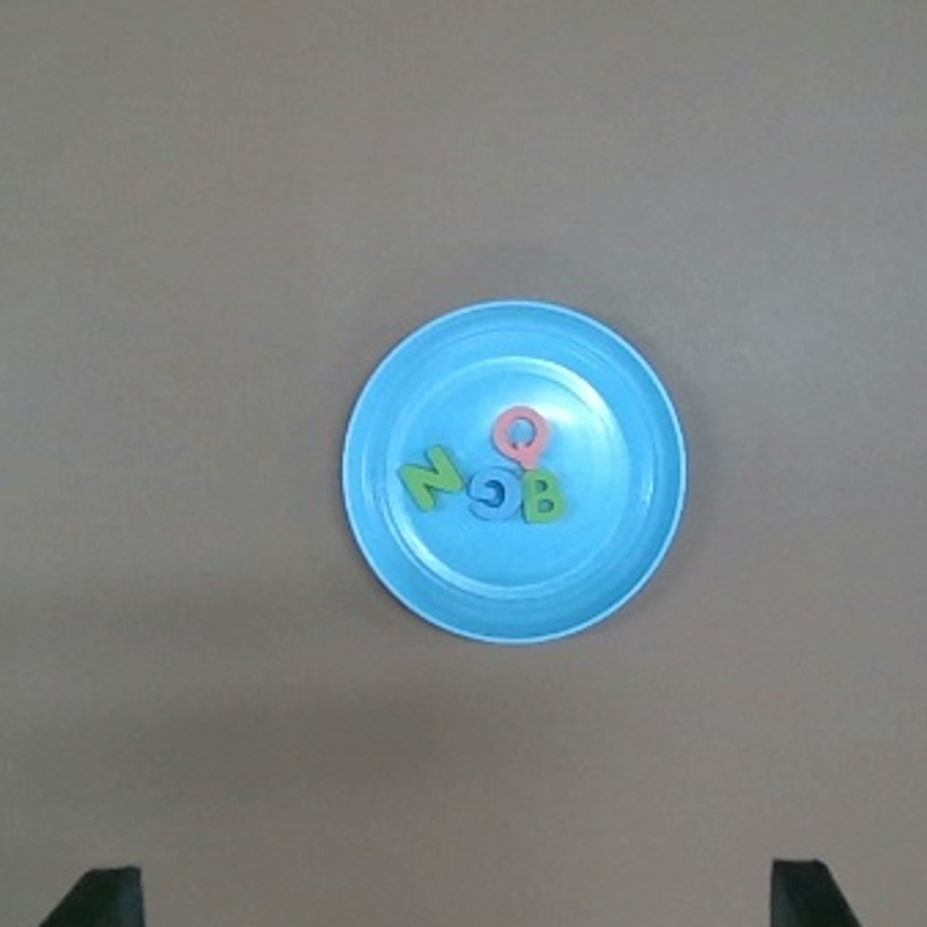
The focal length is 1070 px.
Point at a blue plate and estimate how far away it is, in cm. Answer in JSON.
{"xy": [511, 442], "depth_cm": 62.6}
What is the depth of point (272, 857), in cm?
65.0
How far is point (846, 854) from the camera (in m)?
0.645
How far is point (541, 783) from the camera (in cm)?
64.5
